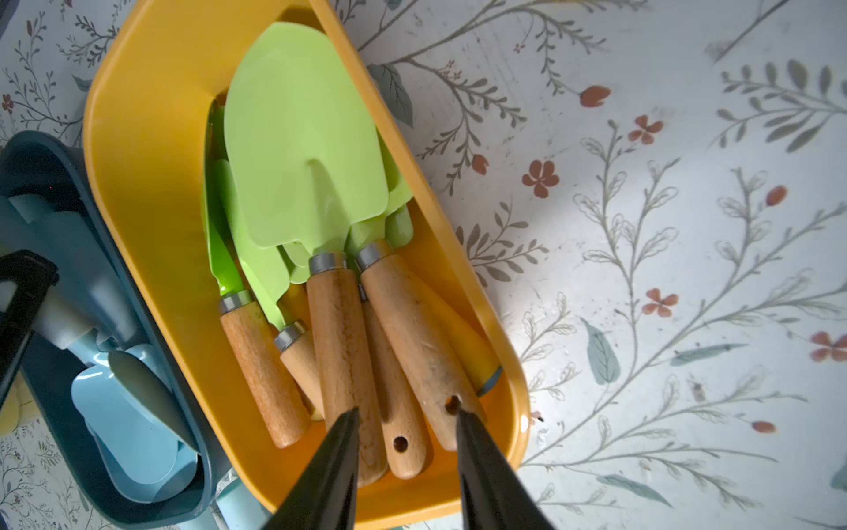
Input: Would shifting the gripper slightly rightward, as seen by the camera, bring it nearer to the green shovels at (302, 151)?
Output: no
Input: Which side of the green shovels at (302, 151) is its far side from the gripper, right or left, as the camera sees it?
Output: left
